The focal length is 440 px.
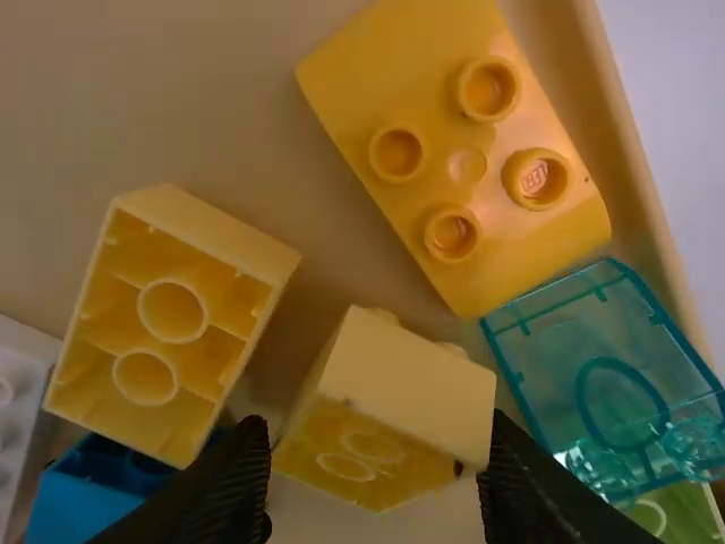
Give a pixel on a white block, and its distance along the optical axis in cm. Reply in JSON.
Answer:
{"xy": [23, 397], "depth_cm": 10.5}

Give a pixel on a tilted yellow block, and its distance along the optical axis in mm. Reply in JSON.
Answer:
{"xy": [397, 387], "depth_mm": 77}

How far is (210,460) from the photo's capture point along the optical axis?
0.230 feet

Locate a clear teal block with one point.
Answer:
(612, 380)

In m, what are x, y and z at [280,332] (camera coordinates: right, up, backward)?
(-0.022, -0.014, -0.108)

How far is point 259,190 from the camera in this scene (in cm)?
9.7

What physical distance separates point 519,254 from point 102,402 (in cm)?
8.8

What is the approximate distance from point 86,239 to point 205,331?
0.042 m

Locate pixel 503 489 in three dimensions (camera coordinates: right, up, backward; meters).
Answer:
(0.023, -0.038, -0.078)

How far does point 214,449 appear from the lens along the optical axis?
74 mm

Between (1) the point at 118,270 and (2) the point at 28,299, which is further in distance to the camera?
(2) the point at 28,299

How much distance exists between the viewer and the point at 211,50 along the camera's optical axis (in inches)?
3.47

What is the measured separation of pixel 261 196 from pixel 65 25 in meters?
0.051

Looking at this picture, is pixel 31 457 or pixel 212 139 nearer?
pixel 212 139

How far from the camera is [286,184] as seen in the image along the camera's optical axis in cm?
9.6

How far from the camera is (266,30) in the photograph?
0.086 metres

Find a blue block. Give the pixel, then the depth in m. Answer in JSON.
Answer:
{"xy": [85, 499], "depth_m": 0.087}

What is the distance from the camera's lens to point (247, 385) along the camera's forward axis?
0.114m

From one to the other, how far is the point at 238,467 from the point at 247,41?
0.080 m

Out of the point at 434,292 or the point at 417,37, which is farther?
the point at 434,292

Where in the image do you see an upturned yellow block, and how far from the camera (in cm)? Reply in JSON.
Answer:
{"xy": [164, 319], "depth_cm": 8.5}

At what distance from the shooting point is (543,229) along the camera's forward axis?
75 mm
